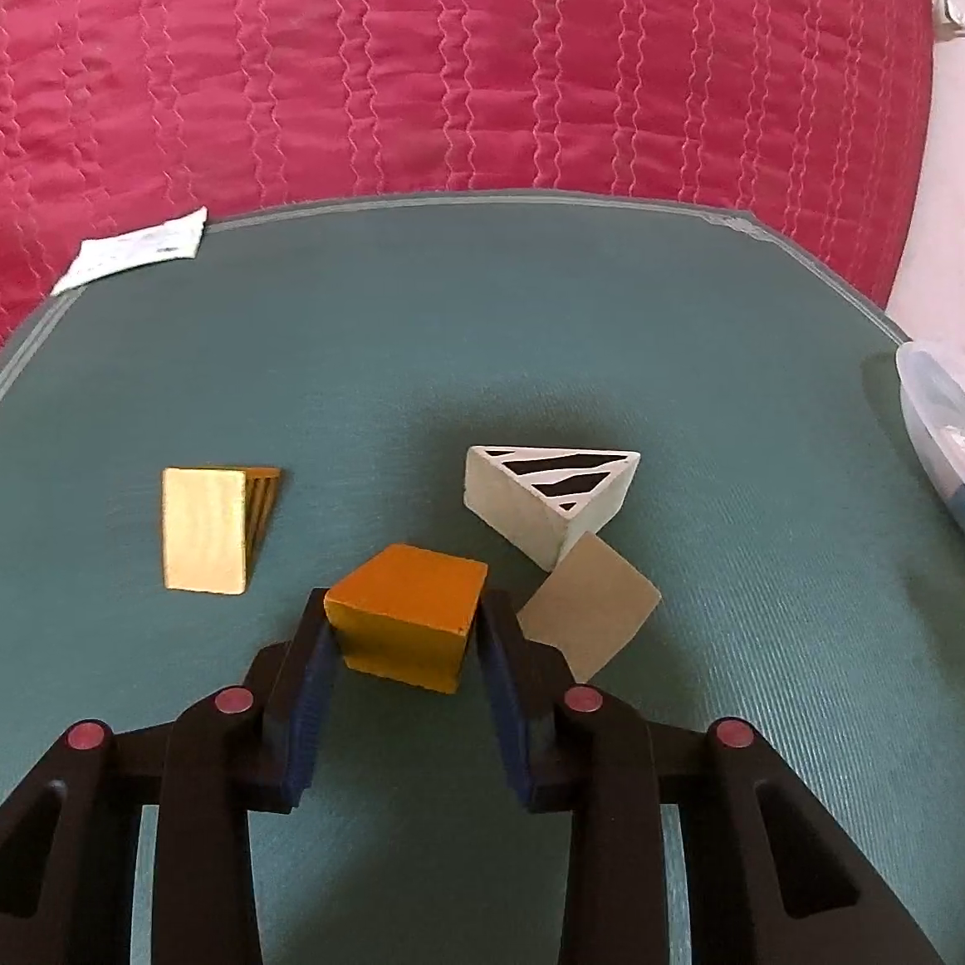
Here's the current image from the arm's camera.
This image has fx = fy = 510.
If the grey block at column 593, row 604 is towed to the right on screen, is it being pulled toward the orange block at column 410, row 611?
no
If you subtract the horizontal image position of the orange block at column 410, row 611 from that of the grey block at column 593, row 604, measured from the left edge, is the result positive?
yes
